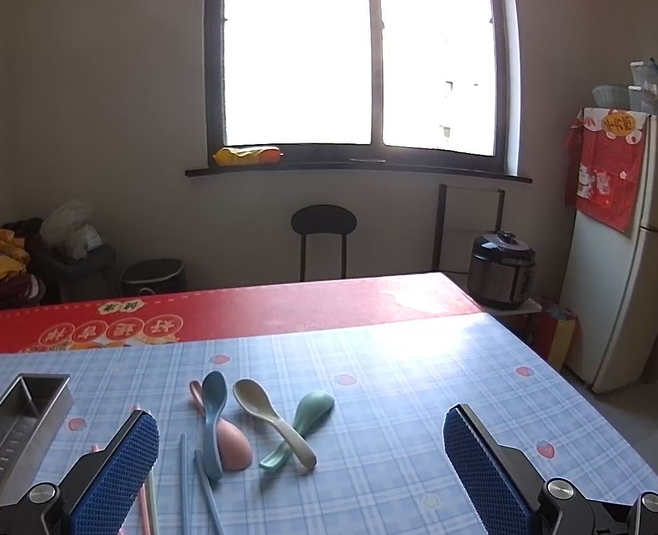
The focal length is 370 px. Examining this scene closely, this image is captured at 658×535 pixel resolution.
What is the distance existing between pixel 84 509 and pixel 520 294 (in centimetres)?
150.5

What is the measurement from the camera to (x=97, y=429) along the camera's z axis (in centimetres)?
34.5

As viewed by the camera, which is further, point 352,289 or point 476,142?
point 476,142

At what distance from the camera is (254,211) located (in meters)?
1.405

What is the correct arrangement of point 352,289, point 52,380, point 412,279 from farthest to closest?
point 412,279 > point 352,289 > point 52,380

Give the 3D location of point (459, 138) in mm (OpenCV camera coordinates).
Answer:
(637, -638, 1674)

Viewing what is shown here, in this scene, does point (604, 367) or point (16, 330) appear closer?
point (16, 330)

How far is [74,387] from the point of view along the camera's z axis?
1.350 feet

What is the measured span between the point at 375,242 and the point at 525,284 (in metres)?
0.641

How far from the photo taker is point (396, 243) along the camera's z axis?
5.210 ft

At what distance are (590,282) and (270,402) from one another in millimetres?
1743

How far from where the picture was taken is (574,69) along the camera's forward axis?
1456 millimetres

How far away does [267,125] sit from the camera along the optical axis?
57.34 inches

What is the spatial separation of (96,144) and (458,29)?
1700mm

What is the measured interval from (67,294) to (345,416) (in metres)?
1.191

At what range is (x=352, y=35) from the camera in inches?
55.14

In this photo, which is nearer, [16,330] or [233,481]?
[233,481]

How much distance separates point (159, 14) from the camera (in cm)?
108.9

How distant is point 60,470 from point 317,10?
1711mm

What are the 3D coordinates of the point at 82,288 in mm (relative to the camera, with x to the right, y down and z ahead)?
(-911, 53, 1173)

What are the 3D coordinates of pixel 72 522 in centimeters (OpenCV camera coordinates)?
(-5.2, 5.1, 5.0)

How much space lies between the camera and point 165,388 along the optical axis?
43.4cm

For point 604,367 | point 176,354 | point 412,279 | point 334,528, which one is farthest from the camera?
point 604,367
